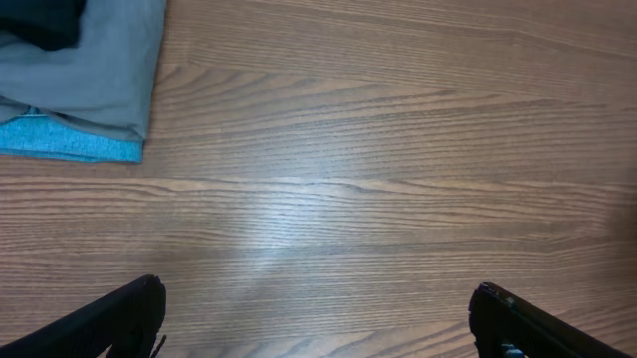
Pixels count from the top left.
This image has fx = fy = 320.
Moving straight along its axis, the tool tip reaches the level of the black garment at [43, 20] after 18.4 cm.
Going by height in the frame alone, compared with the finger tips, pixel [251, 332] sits lower.
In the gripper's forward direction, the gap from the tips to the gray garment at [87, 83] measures 19.5 cm.
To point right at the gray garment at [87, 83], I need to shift 18.8 cm to the left and 2.9 cm up.
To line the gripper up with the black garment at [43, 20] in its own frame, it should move 19.7 cm to the left and 7.4 cm up.
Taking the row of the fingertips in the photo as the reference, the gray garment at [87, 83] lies above it.
